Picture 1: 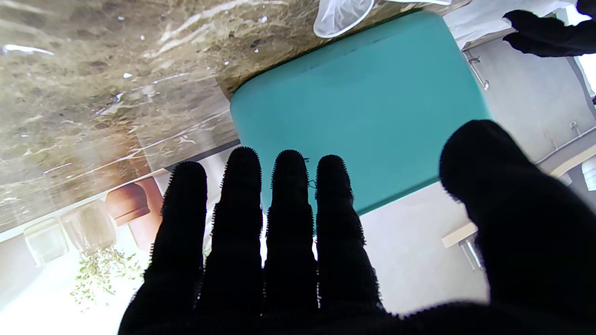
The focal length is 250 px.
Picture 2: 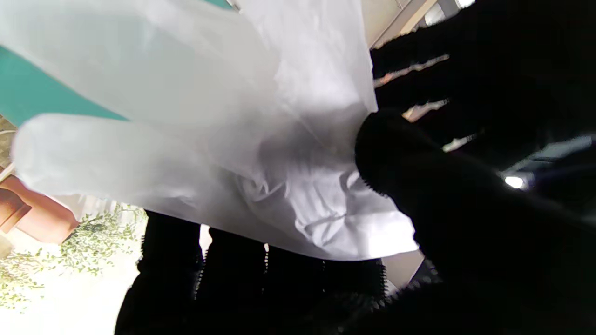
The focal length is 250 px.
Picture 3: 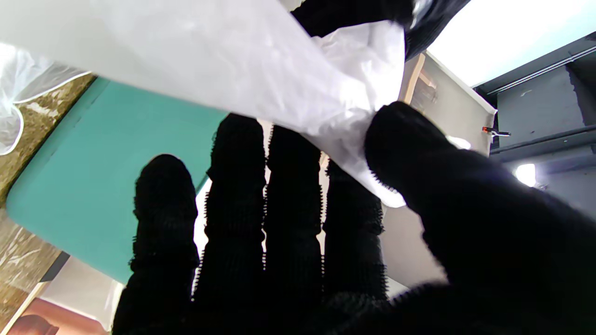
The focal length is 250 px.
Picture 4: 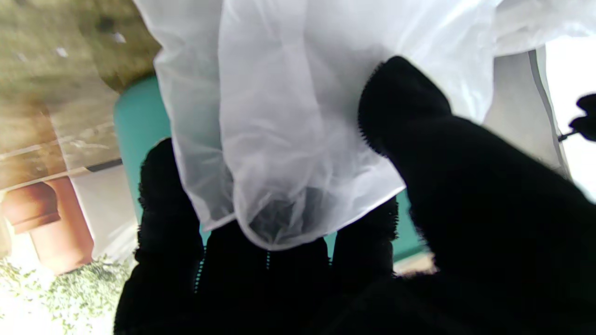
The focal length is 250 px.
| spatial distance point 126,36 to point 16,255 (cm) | 51.7 |
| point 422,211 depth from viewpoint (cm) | 6.1 |
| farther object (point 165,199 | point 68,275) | point 68,275 |
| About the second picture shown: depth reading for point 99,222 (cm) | 56.8 |
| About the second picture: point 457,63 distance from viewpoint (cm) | 14.3 |
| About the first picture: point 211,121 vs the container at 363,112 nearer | container at 363,112 |
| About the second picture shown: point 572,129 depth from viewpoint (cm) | 11.1 |
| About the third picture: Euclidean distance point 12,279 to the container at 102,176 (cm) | 26.8 |
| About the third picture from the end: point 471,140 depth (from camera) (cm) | 14.0 |
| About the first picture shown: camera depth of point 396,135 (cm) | 21.7 |
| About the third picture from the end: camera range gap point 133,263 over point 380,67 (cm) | 44.9 |
